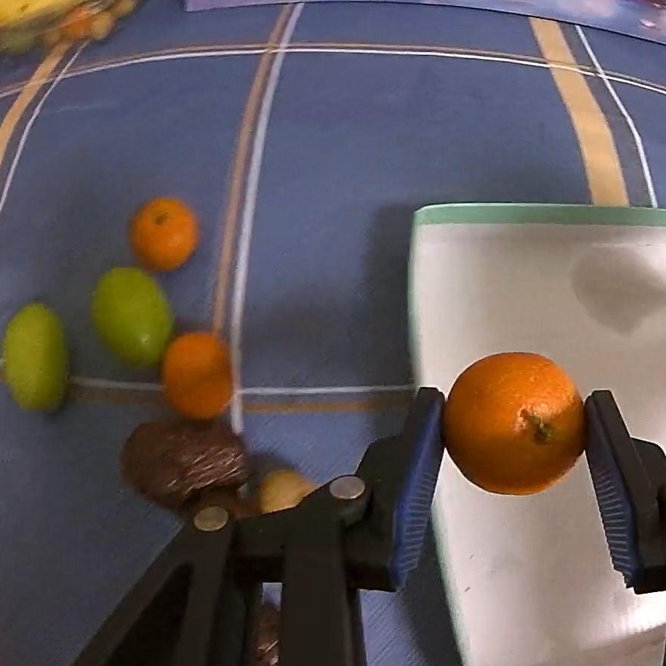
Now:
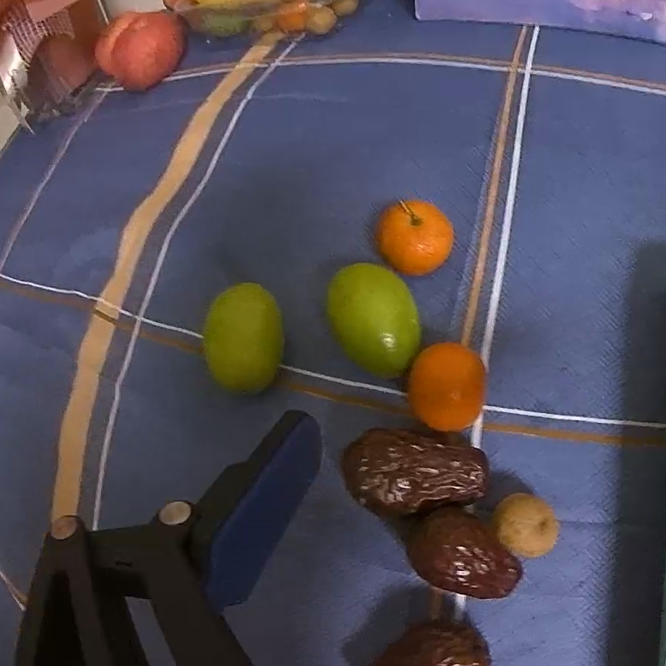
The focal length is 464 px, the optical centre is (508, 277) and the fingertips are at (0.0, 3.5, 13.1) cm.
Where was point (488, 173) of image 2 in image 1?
[233, 158]
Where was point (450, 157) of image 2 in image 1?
[203, 147]
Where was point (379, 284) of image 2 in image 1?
[132, 285]
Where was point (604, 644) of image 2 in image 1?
[402, 609]
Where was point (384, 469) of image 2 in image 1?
[154, 463]
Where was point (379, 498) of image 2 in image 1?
[156, 491]
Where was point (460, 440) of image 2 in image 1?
[221, 426]
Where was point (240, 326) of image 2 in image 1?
[28, 346]
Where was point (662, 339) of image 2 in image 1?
[400, 301]
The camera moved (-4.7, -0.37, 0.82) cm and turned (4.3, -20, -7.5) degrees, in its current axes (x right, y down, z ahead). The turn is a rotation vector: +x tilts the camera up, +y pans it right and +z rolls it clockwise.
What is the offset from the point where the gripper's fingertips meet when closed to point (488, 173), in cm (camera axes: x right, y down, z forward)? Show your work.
Match in image 1: (233, 158)
Lens distortion: too large to triangulate
Depth ≈ 25.0 cm
Right of the camera = (x - centre x) * depth / focal length = (488 - 508) * 25.0 / 464 = -1.1 cm
Down from the camera = (y - centre y) * depth / focal length = (173 - 277) * 25.0 / 464 = -5.6 cm
From the fingertips = (right, down, depth) - fingertips = (-1.1, -5.6, 25.0) - (0.0, 3.5, 13.1) = (-1.1, -9.1, 11.9) cm
Between the fingers? no
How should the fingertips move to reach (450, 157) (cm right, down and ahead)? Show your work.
Match in image 1: (203, 147)
Lens distortion: too large to triangulate
Depth ≈ 25.6 cm
Right of the camera ≈ -3.3 cm
Down from the camera ≈ -6.8 cm
From the fingertips = (right, down, depth) - fingertips = (-3.3, -6.8, 25.6) - (0.0, 3.5, 13.1) = (-3.3, -10.3, 12.5) cm
Between the fingers? no
